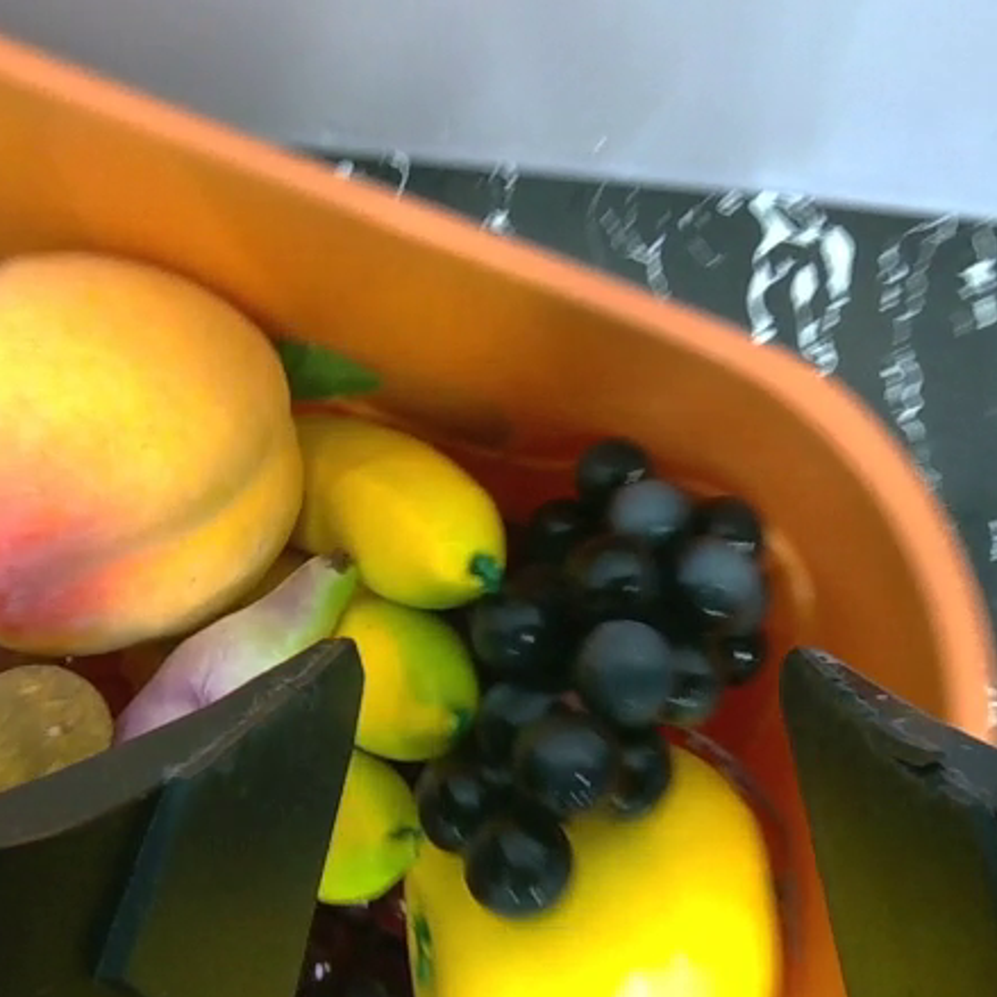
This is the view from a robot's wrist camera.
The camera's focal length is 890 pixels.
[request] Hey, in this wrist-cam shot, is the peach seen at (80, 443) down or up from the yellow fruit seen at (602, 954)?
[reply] up
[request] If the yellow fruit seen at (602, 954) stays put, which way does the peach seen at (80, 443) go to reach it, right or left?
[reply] right
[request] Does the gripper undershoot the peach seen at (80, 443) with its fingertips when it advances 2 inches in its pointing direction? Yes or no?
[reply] no
